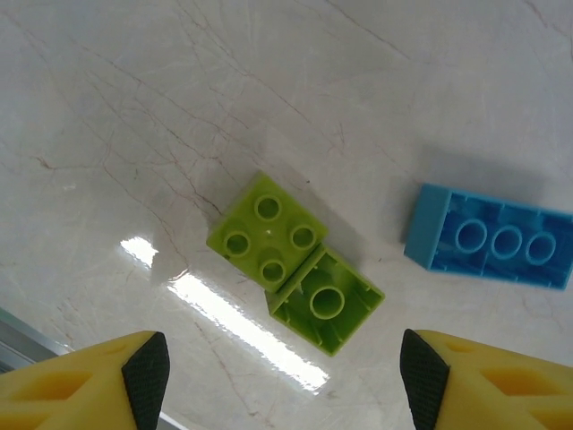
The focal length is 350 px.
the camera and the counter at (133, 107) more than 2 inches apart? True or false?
true
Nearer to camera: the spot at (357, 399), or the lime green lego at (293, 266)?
lime green lego at (293, 266)
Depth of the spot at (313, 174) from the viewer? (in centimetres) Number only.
14.0
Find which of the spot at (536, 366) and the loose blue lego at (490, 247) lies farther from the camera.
loose blue lego at (490, 247)
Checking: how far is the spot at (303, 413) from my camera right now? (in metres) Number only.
0.164
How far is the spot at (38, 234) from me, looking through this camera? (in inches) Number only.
5.1
